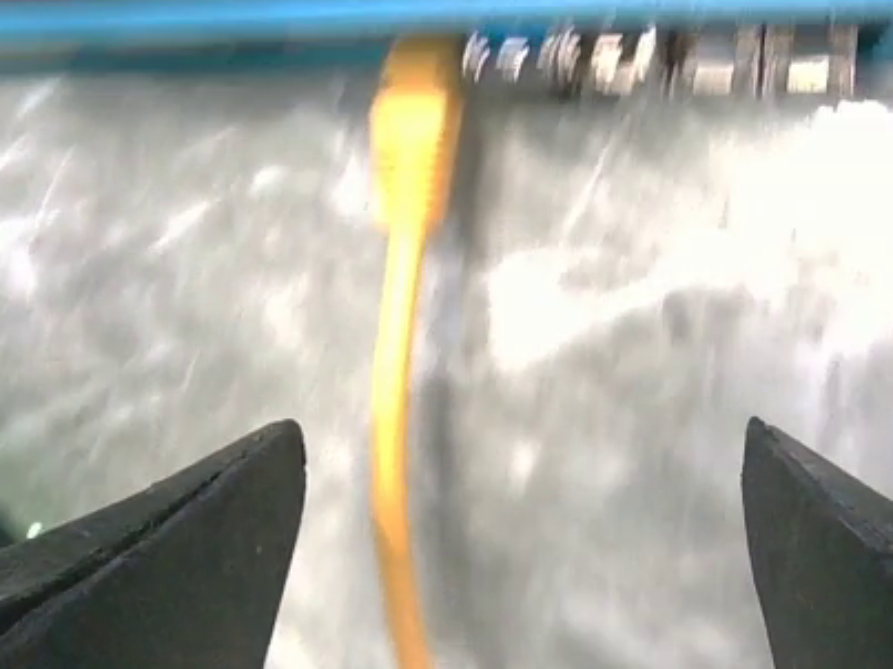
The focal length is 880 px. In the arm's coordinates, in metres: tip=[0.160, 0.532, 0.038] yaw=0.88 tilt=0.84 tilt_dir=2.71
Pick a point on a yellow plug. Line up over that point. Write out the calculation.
Yellow plug: pixel (415, 116)
Going straight down, the gripper lands at: (551, 427)
Error right in the picture: about -0.015 m
Error up in the picture: about 0.055 m
Picture right, in the arm's axes = (cos(yaw), sin(yaw)) = (cos(0.88), sin(0.88)) = (0.637, 0.771)
Picture up, in the arm's axes = (-sin(yaw), cos(yaw)) = (-0.771, 0.637)
Move = error right * picture right + error up * picture up = -0.015 * (0.637, 0.771) + 0.055 * (-0.771, 0.637) = (-0.052, 0.023) m
Goal = tip + move = (0.160, 0.532) + (-0.052, 0.023) = (0.108, 0.555) m
Length of the move = sqrt((-0.052)^2 + 0.023^2) = 0.057 m
Lined up before moving (within 0.02 m)? 0.057 >= 0.02, so no
